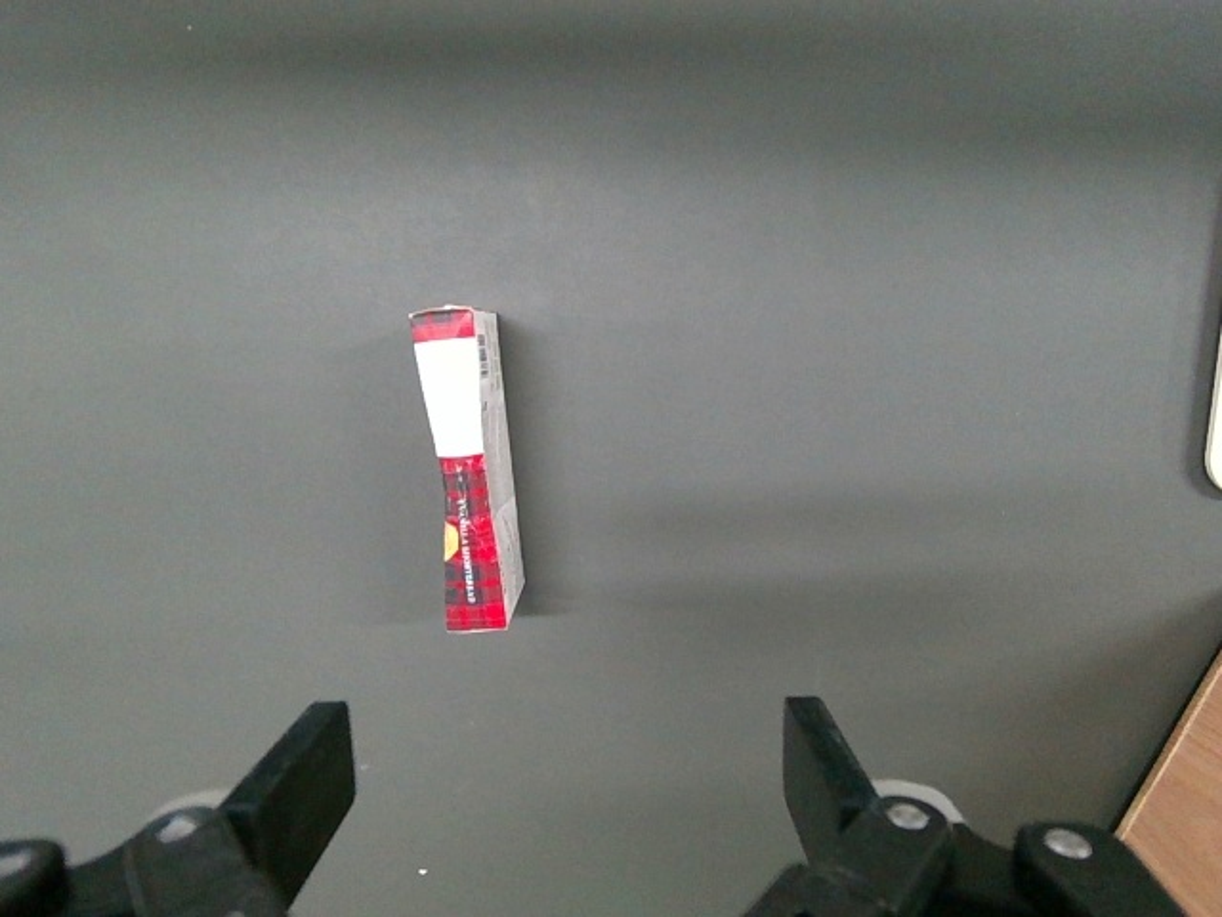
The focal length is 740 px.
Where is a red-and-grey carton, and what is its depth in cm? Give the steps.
Position in the image: (466, 470)
Edge pixels: (451, 305), (487, 632)
Apparent span = √((487 - 451)² + (632 - 305)²) = 329 px
True span ≈ 21.6 cm
Distance from the camera = focal length × true span / apparent span = 740 × 21.6 / 329 = 48.6 cm
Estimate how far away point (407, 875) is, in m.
0.605
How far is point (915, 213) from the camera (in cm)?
49.7
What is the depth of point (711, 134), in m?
0.487
